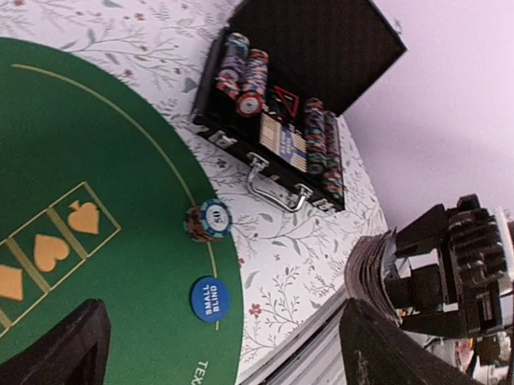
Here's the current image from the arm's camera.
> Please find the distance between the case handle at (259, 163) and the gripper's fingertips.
31.8 cm
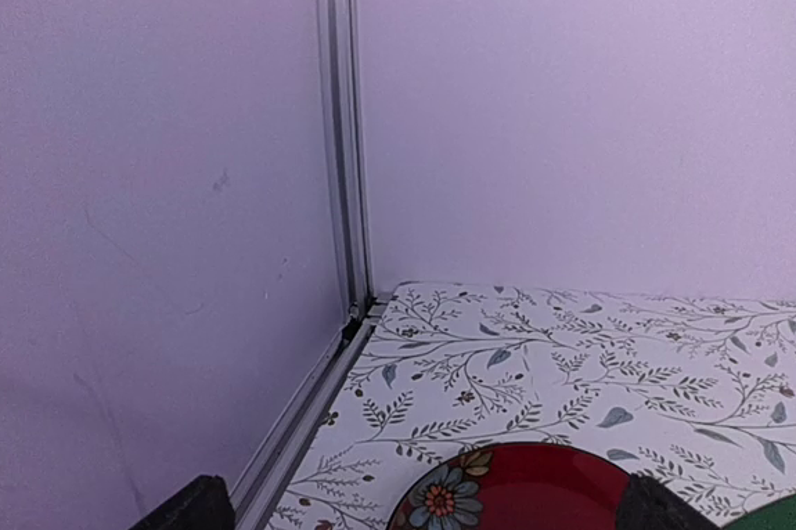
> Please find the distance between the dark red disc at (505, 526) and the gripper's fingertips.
17.8 cm
